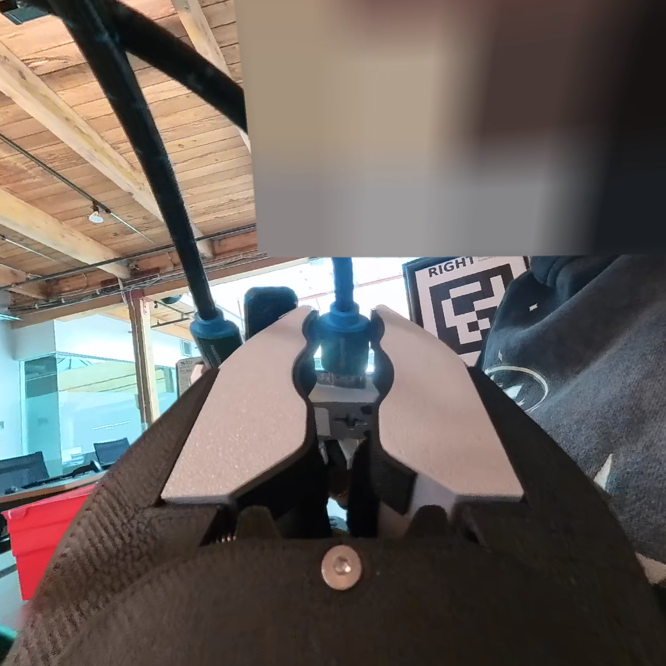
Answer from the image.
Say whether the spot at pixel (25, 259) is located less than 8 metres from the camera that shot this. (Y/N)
Y.

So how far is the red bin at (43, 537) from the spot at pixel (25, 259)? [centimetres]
557.4 centimetres or so.

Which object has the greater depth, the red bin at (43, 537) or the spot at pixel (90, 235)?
It would be the spot at pixel (90, 235).

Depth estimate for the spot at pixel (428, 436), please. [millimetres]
Depth: 73 millimetres.

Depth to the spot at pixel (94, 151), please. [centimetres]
283.8 centimetres from the camera.

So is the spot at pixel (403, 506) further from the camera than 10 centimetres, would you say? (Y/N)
N.

